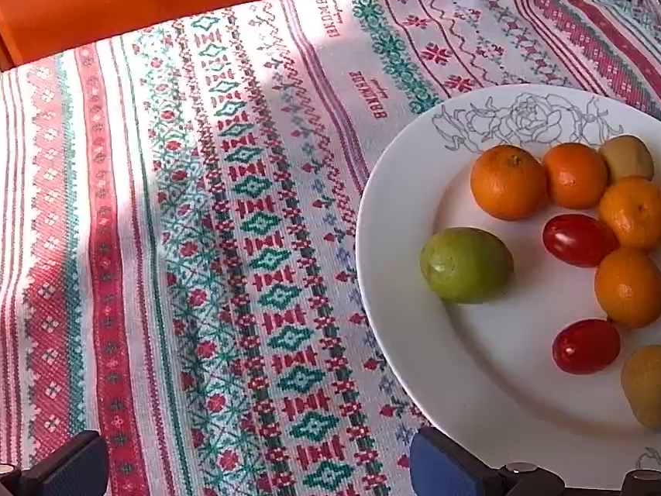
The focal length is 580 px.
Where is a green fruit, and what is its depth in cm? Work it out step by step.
Position in the image: (468, 266)
Endpoints: (466, 227), (466, 302)
Size in pixels = 302 - 227 = 75 px
True size ≈ 2.6 cm
Distance from the camera = focal length · true size / size in pixels = 580 · 2.6 / 75 = 20.1 cm
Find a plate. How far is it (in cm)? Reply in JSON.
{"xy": [476, 367], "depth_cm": 19.0}
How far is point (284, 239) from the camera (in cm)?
23.6
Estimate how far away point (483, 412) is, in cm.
17.8
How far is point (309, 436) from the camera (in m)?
0.195
